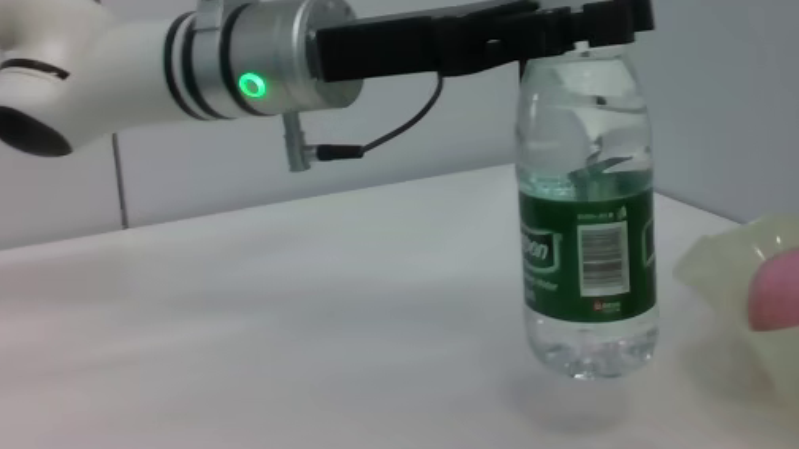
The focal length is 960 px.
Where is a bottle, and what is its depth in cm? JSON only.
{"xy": [582, 113], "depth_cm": 40.9}
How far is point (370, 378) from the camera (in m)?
0.52
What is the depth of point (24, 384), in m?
0.54
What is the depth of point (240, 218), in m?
0.83
